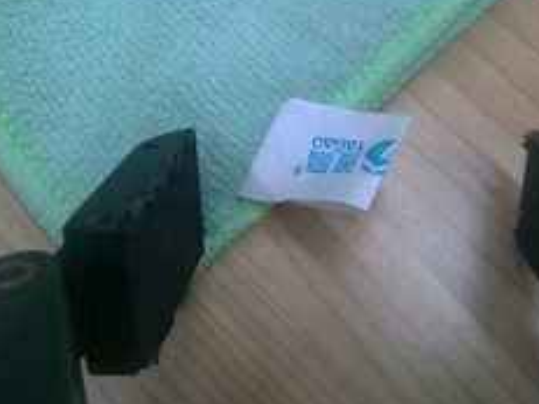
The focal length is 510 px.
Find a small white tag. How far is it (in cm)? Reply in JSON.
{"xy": [325, 152], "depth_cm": 9.0}
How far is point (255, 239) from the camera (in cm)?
10.6
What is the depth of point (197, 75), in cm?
11.6
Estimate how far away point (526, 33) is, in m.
0.124
